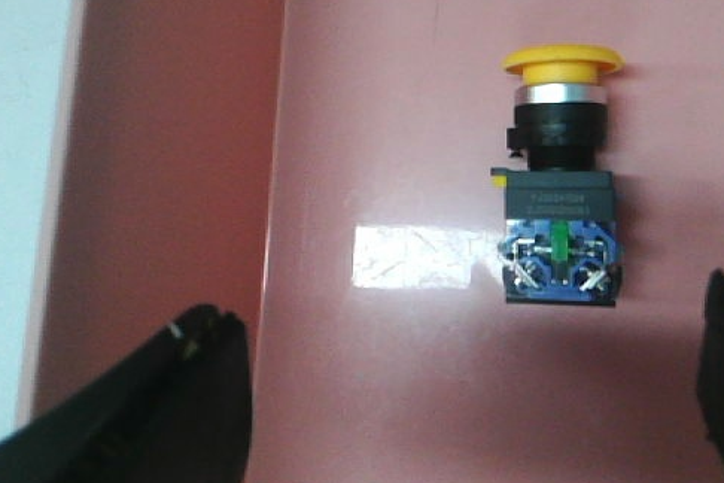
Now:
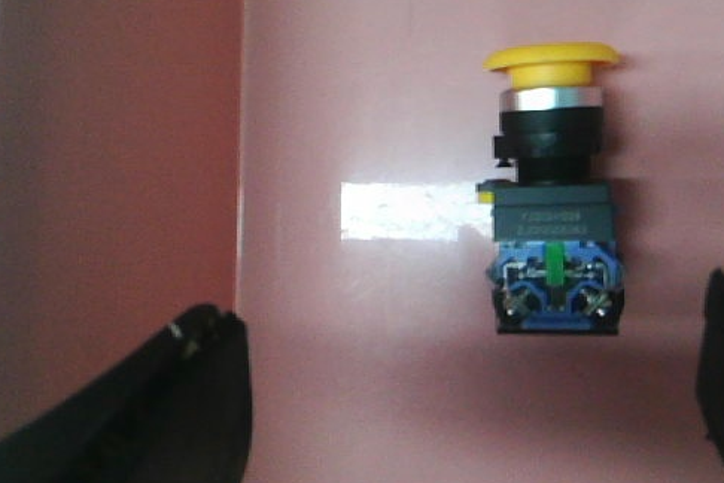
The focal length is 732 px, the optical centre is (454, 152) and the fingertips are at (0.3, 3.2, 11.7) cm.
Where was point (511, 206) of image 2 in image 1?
[522, 188]
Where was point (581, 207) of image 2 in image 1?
[585, 191]
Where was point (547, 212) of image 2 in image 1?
[554, 194]
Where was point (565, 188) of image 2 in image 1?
[571, 173]
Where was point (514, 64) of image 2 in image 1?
[528, 62]
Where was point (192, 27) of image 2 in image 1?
[240, 36]
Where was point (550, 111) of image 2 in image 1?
[559, 104]
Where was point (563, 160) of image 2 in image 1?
[570, 149]
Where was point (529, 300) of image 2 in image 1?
[535, 274]
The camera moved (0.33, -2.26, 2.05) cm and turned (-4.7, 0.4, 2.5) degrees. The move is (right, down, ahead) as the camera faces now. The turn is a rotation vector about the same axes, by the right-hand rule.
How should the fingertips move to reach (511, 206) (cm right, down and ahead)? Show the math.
Match in image 1: (522, 188)
Lens distortion: small
With the camera's turn undone = (522, 188) rotated by (4.7, -0.4, -2.5) degrees = (517, 125)
Shift in y = 125 - 206 = -81 px
Pixels from centre = 125 - 152 = -27 px
Depth = (focal length * move down - pixels from centre * move ahead) / shift = (732 * (-2.26) - (-27) * 2.05) / (-81) = (-1654.32 - (-55.35)) / (-81) = -1598.97 / (-81) = 19.7 cm
Right of the camera = (x - centre x) * depth / focal length = (511 - 454) * 19.7 / 732 = 1.5 cm
Down from the camera = (y - centre y) * depth / focal length = (206 - 152) * 19.7 / 732 = 1.5 cm
From the fingertips = (right, down, depth) - fingertips = (1.5, 1.5, 19.7) - (0.3, 3.2, 11.7) = (1.2, -1.7, 8.0) cm
Between the fingers? no
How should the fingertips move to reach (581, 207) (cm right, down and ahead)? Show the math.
Match in image 1: (585, 191)
Lens distortion: small
With the camera's turn undone = (585, 191) rotated by (4.7, -0.4, -2.5) degrees = (580, 125)
Shift in y = 125 - 207 = -82 px
Pixels from centre = 125 - 152 = -27 px
Depth = (focal length * move down - pixels from centre * move ahead) / shift = (732 * (-2.26) - (-27) * 2.05) / (-82) = (-1654.32 - (-55.35)) / (-82) = -1598.97 / (-82) = 19.5 cm
Right of the camera = (x - centre x) * depth / focal length = (581 - 454) * 19.5 / 732 = 3.4 cm
Down from the camera = (y - centre y) * depth / focal length = (207 - 152) * 19.5 / 732 = 1.5 cm
From the fingertips = (right, down, depth) - fingertips = (3.4, 1.5, 19.5) - (0.3, 3.2, 11.7) = (3.1, -1.7, 7.8) cm
Between the fingers? no
